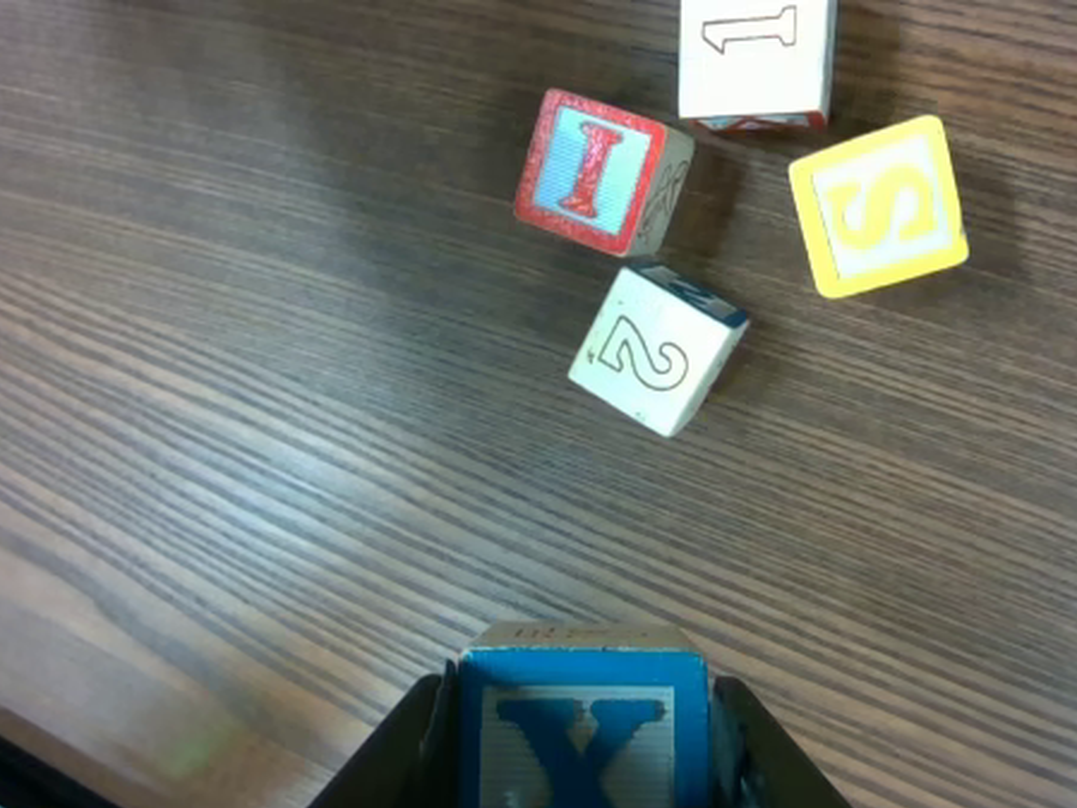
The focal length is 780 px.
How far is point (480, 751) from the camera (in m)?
0.085
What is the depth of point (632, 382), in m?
0.182
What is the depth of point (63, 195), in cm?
26.7
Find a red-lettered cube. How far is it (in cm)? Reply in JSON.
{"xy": [605, 169], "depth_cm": 17.2}
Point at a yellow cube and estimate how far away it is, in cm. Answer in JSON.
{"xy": [876, 202], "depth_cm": 15.4}
